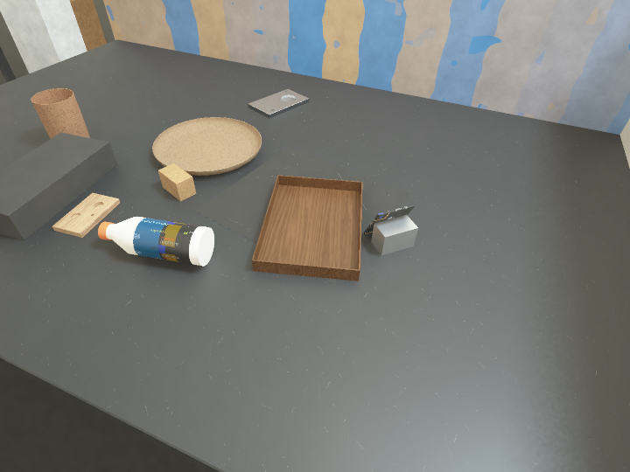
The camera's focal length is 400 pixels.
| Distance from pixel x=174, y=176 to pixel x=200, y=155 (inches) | 5.8 |
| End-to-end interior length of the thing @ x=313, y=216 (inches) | 9.4 |
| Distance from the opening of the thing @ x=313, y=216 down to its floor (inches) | 0.9 |
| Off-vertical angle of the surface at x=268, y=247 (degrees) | 90 |
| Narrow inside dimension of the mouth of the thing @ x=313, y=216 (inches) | 6.7 |
